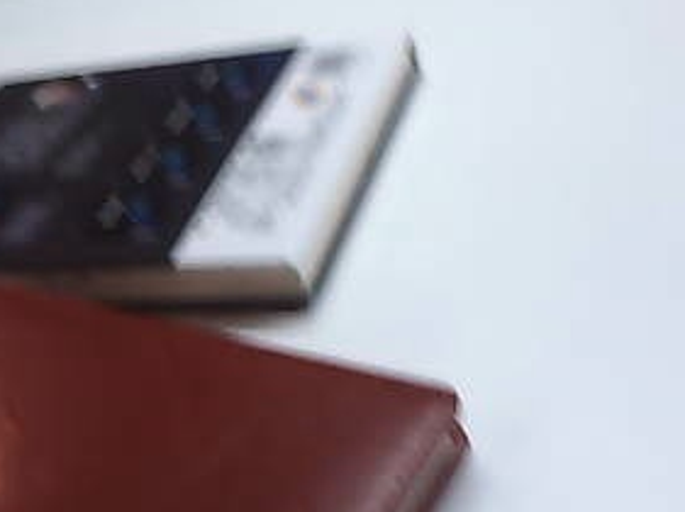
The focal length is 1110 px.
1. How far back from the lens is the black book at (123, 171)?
About 47.9 centimetres.
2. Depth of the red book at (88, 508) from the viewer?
About 32.8 centimetres from the camera.
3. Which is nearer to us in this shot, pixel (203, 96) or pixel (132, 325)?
Pixel (132, 325), I think.
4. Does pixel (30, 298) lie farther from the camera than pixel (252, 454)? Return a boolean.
True
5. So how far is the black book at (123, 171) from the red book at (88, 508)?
Best guess: 18.7 centimetres.
